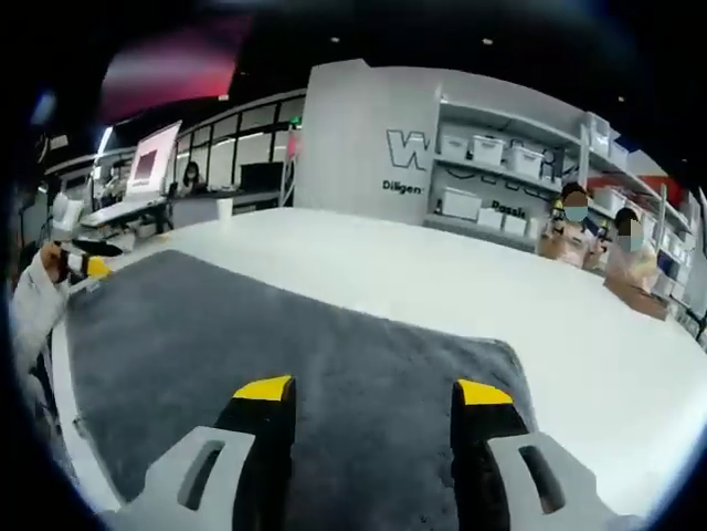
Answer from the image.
<question>Which of the two, the surface at (220,118) or the paper cup at (225,207), is further from the camera?</question>
<answer>The surface at (220,118)</answer>
<question>Guess how far the surface at (235,352) is from the lens.</question>
<answer>Roughly 0.6 feet</answer>
<question>depth check: the surface at (248,159) beyond the surface at (277,176)?</question>
<answer>Yes</answer>
<question>How far does the surface at (235,352) sit from the paper cup at (225,207)?</question>
<answer>Roughly 2.7 feet</answer>
